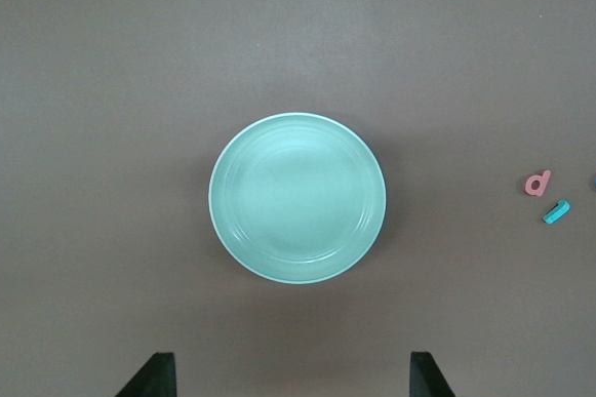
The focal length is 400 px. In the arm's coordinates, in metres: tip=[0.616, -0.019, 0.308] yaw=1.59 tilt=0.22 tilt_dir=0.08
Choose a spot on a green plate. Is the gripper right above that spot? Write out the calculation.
Green plate: at (299, 196)
Spot straight below the gripper: (306, 184)
Offset right in the image: about -0.009 m
Offset up in the image: about -0.015 m
Image right, in the arm's axes = (cos(yaw), sin(yaw)) = (cos(1.59), sin(1.59)) = (-0.019, 1.000)
Image up, in the arm's axes = (-sin(yaw), cos(yaw)) = (-1.000, -0.019)
Move = offset right * image right + offset up * image up = -0.009 * (-0.019, 1.000) + (-0.015) * (-1.000, -0.019) = (0.015, -0.009) m
Goal = tip + move = (0.616, -0.019) + (0.015, -0.009) = (0.631, -0.028) m
Length of the move = sqrt(0.015^2 + (-0.009)^2) = 0.017 m
Lined up (within 0.02 m)? 0.017 < 0.02, so yes
